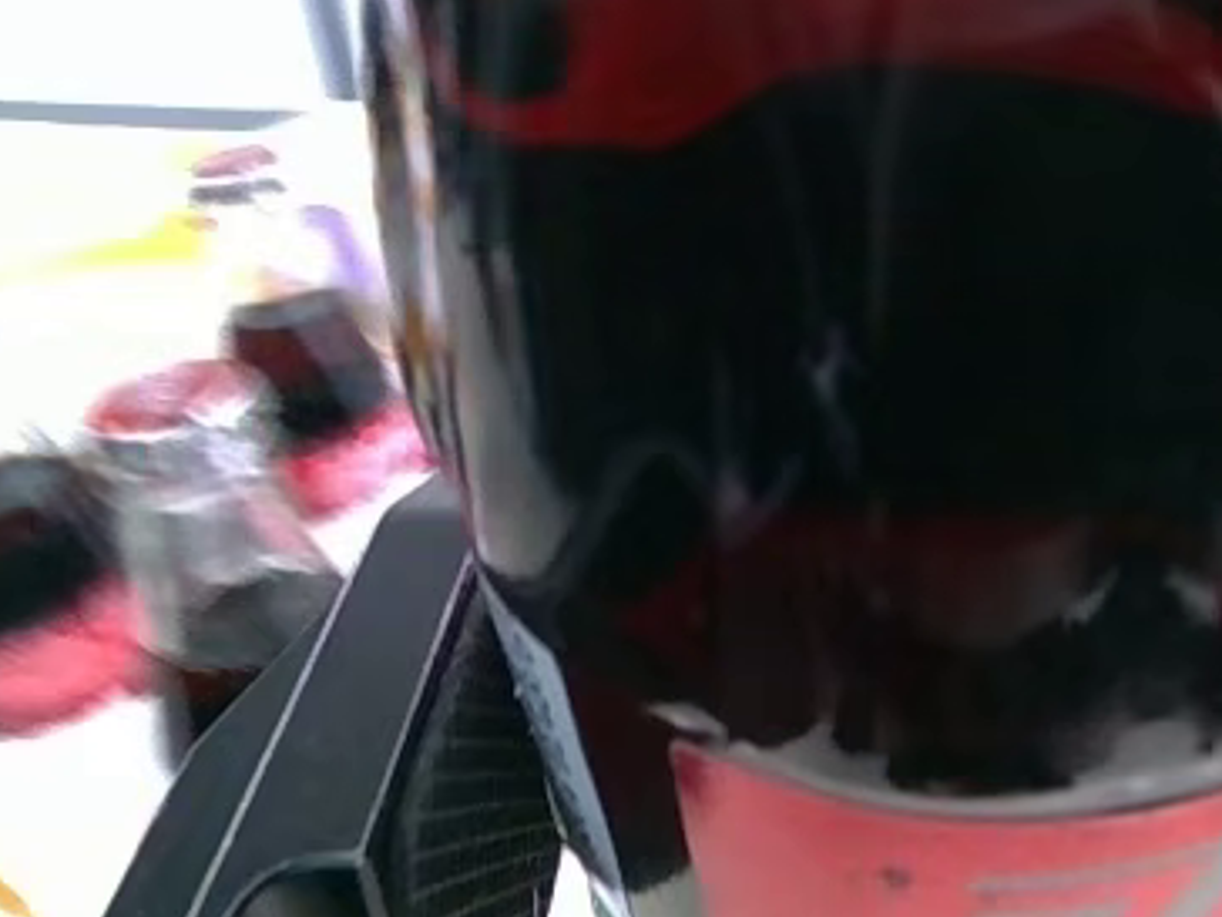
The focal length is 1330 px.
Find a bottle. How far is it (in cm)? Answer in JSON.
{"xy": [233, 582], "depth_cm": 23.1}
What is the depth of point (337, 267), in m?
0.351
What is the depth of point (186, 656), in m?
0.235
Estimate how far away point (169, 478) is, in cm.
22.1
